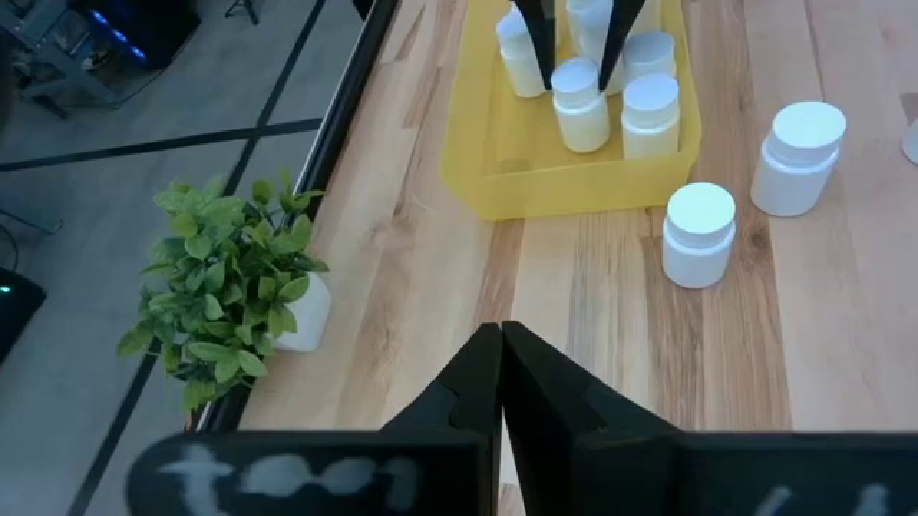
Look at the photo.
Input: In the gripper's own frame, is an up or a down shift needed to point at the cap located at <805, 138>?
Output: up
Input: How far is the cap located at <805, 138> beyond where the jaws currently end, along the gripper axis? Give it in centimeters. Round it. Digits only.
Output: 18
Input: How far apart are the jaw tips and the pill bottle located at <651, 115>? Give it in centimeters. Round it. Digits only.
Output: 26
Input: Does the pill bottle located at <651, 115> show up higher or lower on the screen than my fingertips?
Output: higher
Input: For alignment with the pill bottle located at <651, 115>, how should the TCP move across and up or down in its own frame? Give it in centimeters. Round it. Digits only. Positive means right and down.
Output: [12, -4]
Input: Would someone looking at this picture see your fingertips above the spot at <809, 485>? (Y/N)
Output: Y
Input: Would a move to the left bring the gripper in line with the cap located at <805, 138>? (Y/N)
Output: N
